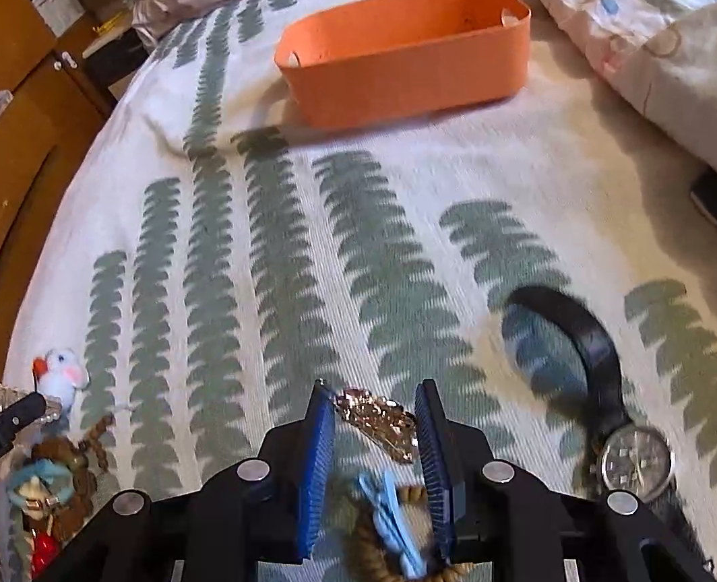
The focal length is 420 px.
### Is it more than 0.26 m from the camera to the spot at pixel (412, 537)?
No.

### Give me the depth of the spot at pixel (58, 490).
23.0 cm.

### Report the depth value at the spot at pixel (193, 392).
24.2 cm.

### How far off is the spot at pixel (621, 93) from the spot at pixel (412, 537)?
31.7 cm.

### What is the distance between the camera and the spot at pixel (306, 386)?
20.8 cm.

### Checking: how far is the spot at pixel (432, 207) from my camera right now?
24.8 cm.

